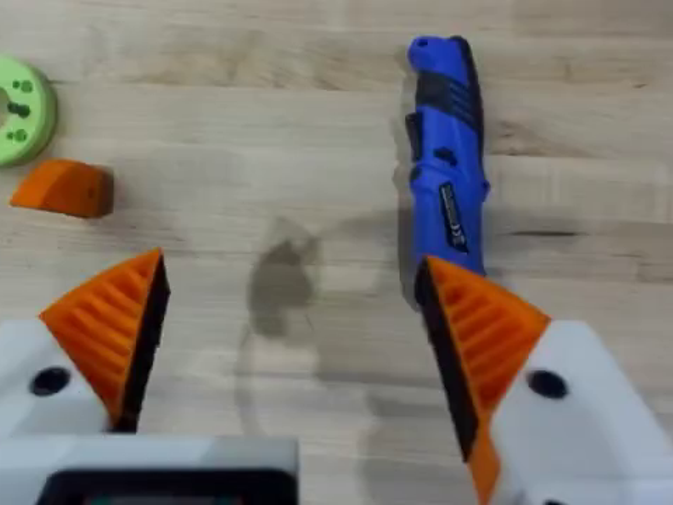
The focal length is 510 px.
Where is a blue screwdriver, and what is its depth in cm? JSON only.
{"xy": [449, 169], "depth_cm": 35.4}
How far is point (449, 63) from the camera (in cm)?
36.0
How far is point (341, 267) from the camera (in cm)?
39.6
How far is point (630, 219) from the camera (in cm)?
38.3
